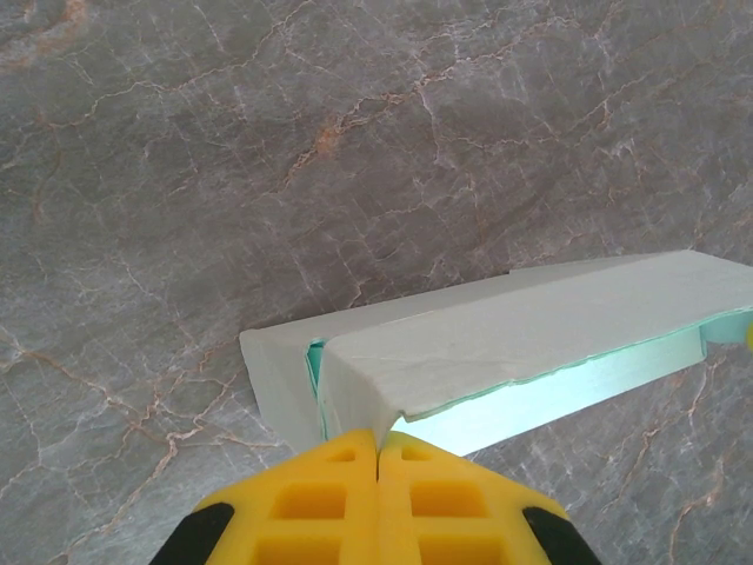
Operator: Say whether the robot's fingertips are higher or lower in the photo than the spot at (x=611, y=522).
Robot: In the photo, the robot's fingertips appear higher than the spot at (x=611, y=522).
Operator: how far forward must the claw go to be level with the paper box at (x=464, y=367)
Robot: 1.0 centimeters from the fingertips.
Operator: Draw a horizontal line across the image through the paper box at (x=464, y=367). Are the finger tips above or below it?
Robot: The finger tips appear below the paper box at (x=464, y=367) in the image.
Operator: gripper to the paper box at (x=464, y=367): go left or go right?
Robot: From what I can see, right.
